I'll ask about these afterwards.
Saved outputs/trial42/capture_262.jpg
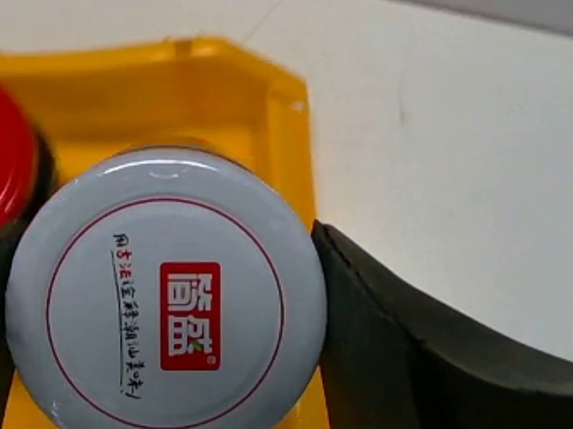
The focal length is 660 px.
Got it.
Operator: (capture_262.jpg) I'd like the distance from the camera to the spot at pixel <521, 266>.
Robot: roughly 13.3in
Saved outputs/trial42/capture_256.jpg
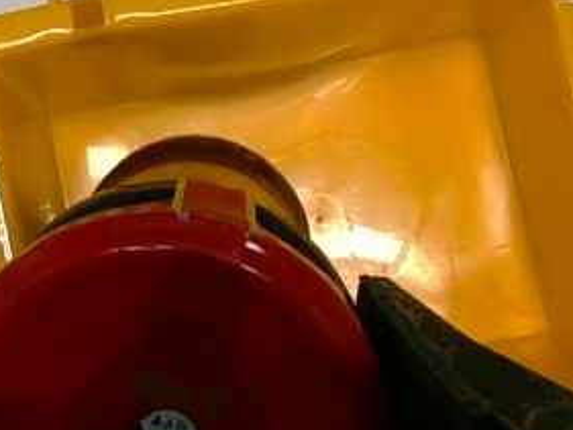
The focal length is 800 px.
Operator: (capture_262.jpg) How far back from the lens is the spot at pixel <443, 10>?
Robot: roughly 14.5in
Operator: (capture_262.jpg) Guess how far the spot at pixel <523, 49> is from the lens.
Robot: roughly 14.4in
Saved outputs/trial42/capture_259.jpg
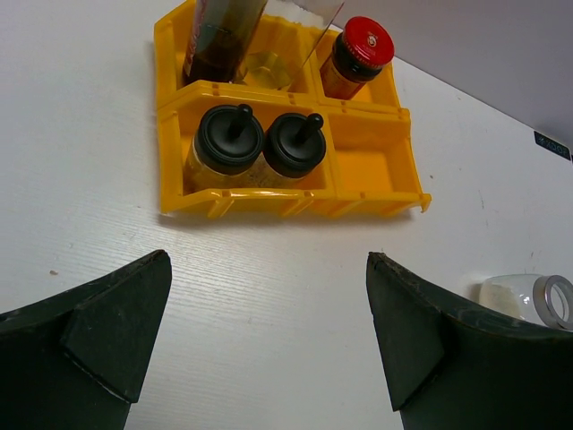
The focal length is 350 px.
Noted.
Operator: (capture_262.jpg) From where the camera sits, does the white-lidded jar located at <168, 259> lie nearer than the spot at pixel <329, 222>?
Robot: yes
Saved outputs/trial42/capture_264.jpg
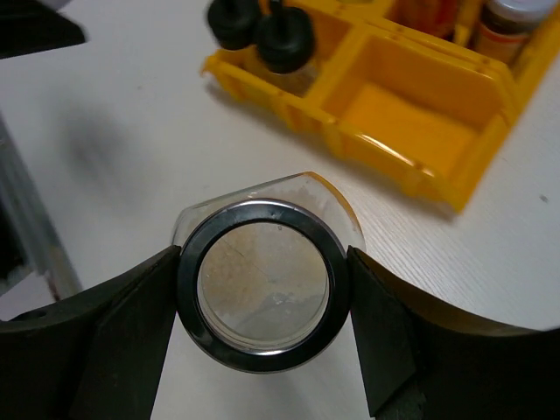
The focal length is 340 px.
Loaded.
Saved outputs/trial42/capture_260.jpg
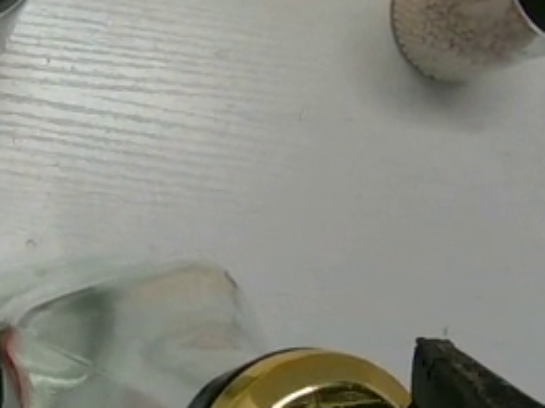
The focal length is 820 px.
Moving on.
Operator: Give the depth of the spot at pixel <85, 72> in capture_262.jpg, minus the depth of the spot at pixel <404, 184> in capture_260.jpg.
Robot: -6.1in
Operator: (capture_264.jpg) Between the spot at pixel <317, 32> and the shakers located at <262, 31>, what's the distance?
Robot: roughly 3.8in
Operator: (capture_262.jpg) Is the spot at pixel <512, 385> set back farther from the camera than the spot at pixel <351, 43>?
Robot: no
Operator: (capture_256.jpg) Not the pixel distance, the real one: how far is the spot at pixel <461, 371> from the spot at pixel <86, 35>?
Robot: roughly 4.7in
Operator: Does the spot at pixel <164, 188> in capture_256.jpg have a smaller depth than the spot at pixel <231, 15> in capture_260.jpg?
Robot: yes
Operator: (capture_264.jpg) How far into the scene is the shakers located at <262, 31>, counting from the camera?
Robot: roughly 13.4in
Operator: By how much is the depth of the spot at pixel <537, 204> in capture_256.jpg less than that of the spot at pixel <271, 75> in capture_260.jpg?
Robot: 5.6in
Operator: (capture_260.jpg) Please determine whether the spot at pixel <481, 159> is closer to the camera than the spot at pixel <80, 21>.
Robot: no
